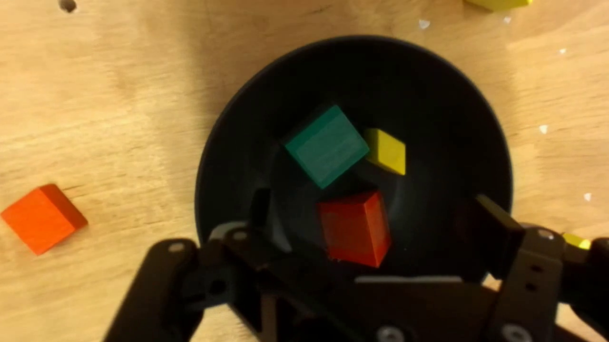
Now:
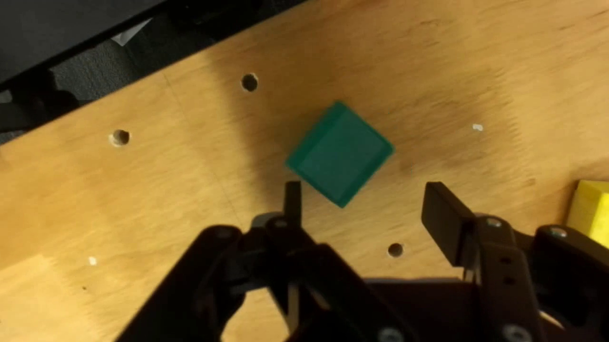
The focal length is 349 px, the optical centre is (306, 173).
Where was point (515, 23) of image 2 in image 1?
out of view
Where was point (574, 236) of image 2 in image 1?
on the gripper
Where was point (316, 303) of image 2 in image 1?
on the gripper
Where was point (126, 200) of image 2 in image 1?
out of view
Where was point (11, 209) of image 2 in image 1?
out of view
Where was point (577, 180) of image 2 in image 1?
out of view
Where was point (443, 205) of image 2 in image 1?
on the gripper
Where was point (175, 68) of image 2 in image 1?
out of view
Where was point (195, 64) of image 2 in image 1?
out of view
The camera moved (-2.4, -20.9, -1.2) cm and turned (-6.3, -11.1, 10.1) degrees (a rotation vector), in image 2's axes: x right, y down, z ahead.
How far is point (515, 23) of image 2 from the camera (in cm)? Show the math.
In image 1: out of view, so can't triangulate
Depth by eye ≈ 18.4 cm
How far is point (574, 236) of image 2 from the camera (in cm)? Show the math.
In image 1: it moves with the camera, so can't triangulate
Depth by eye ≈ 11.4 cm
